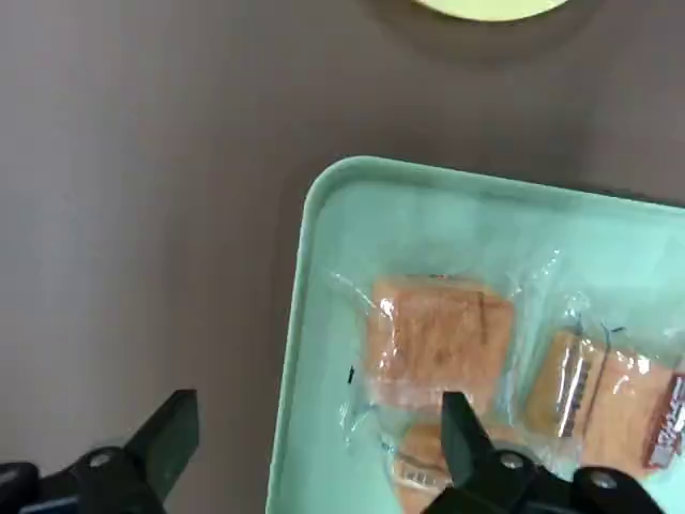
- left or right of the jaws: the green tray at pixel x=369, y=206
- Right
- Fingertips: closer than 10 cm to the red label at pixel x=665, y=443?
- No
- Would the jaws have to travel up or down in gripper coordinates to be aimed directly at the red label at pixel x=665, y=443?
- Down
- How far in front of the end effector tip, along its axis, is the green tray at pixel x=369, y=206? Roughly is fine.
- 0.10 m
